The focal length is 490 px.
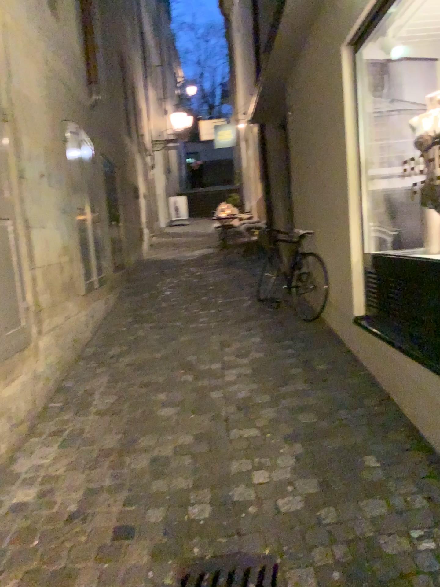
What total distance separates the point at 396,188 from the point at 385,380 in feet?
4.66

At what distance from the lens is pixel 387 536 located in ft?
5.97

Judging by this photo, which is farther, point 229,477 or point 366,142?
point 366,142

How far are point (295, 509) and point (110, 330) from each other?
311 centimetres

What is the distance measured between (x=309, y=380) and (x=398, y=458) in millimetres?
1046

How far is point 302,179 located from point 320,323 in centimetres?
145

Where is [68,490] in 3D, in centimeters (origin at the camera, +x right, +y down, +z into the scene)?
(-70, 94, 225)

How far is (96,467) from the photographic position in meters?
2.43

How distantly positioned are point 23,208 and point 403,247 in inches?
104

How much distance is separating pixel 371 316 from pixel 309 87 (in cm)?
227

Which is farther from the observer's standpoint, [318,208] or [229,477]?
[318,208]

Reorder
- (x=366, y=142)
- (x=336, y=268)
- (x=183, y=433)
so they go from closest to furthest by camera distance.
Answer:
(x=183, y=433) → (x=366, y=142) → (x=336, y=268)

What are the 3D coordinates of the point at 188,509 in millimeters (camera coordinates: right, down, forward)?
(-134, 960, 2100)

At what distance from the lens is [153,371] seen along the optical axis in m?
3.70

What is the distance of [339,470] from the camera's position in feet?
7.41

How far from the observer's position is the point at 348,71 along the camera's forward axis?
3.31 meters

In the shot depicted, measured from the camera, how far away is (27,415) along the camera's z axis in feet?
9.54

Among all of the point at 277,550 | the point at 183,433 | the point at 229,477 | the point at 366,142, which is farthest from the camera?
the point at 366,142

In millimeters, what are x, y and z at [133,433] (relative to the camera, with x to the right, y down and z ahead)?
(-491, 835, 2771)

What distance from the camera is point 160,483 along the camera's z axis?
7.50ft

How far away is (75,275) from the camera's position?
14.7 ft

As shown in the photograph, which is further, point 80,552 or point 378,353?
point 378,353

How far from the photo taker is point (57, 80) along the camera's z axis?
4.26m
